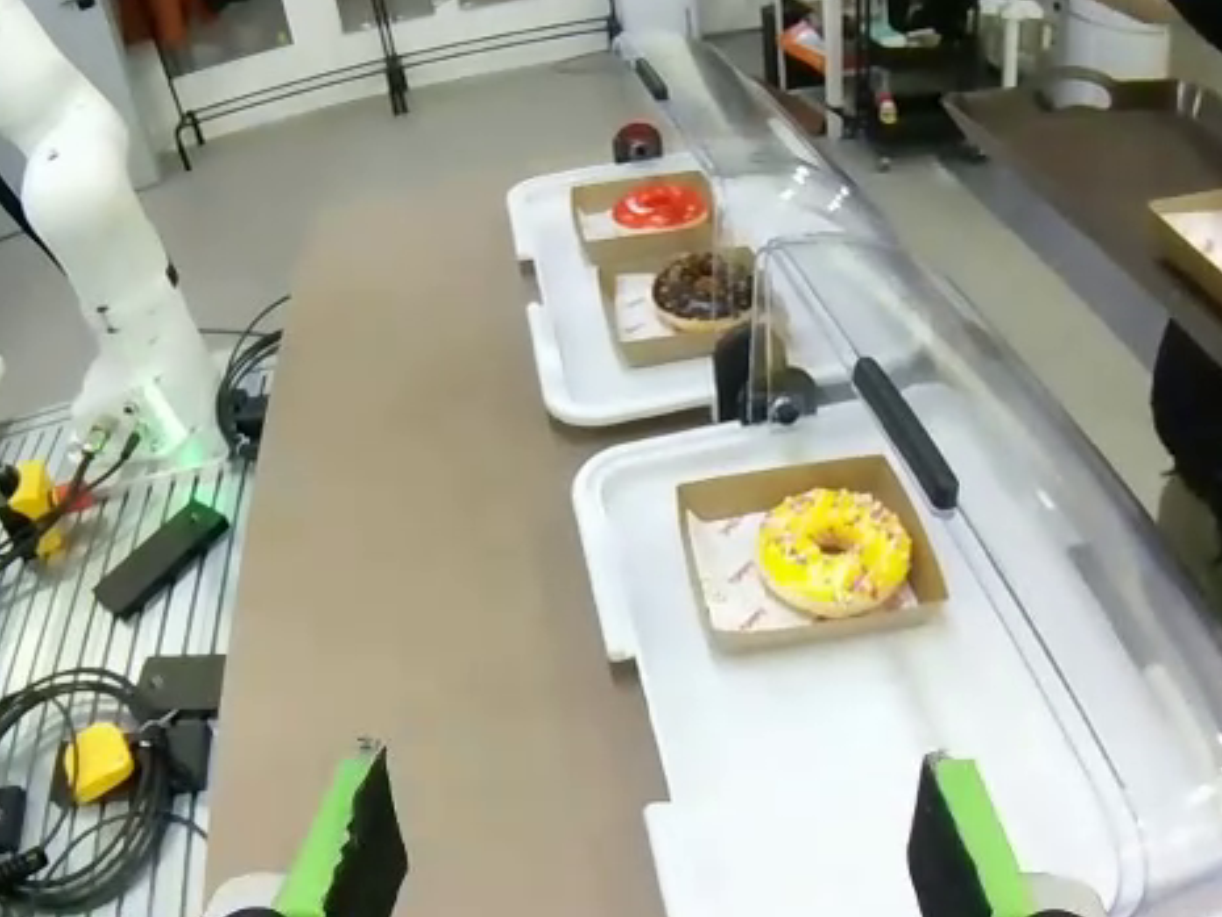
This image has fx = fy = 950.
Edge to edge, how wide is the cardboard box at (708, 500)? [millimeters] Leave out the unit.
Answer:
149
How far into the scene is the cardboard box at (708, 500), counting from the camera? [millimeters] Leave out the unit.
Answer:
622
How wide must the gripper open to fit around the yellow donut at (831, 545)? [millimeters] Leave out the unit.
Answer:
92
